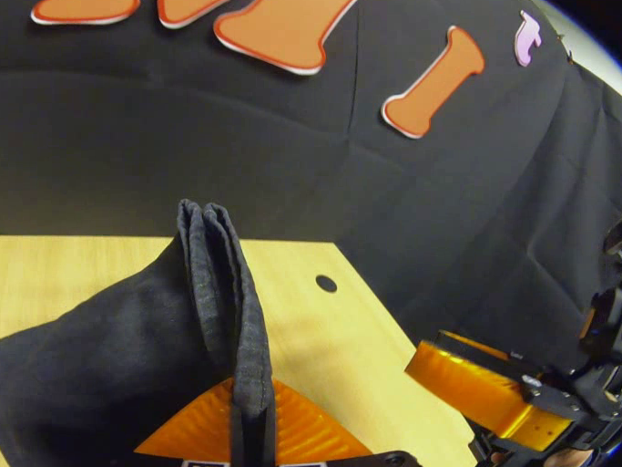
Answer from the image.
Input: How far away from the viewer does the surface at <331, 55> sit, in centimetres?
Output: 32.3 centimetres
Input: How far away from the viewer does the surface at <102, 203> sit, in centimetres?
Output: 35.1 centimetres
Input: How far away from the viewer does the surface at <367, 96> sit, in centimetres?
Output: 40.1 centimetres
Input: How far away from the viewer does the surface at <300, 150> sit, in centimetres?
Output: 44.7 centimetres
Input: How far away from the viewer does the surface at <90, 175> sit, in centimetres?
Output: 30.5 centimetres
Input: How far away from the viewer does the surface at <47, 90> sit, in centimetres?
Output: 18.3 centimetres
